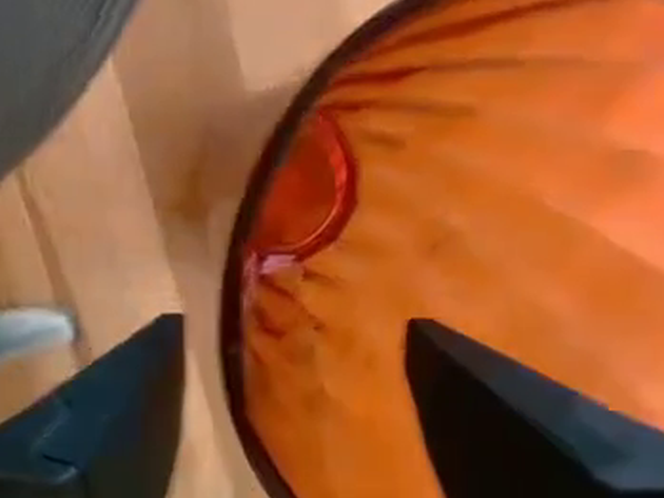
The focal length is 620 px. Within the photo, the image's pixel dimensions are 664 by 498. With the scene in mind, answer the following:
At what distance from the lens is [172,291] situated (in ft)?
0.74

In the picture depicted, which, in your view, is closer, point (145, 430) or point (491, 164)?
point (145, 430)

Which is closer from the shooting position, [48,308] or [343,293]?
[48,308]

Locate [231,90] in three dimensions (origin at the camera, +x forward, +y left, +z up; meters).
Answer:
(0.216, 0.036, 0.057)

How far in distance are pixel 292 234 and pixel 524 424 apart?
170mm

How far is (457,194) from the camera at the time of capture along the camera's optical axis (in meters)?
0.26

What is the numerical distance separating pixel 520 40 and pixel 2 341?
22.5 centimetres

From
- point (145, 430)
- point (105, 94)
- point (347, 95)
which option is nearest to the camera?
point (145, 430)

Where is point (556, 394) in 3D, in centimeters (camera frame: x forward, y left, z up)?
(8.0, -2.7, -1.8)

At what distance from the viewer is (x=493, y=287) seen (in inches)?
10.66

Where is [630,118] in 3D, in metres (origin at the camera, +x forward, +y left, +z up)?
(0.274, -0.123, 0.054)

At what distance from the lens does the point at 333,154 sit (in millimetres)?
236

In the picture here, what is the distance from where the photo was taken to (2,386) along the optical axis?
0.689 ft

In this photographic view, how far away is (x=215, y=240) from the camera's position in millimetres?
226

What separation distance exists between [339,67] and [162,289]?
10.5cm

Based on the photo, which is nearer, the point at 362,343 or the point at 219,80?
the point at 219,80

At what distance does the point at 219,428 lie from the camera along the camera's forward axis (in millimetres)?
243

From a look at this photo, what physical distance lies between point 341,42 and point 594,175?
12.4 cm

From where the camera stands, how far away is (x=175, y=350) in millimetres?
89

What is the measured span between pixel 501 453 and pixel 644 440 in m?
0.02

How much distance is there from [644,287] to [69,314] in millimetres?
248

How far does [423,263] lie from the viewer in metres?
0.26

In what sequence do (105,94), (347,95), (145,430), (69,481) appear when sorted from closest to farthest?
(69,481) < (145,430) < (105,94) < (347,95)
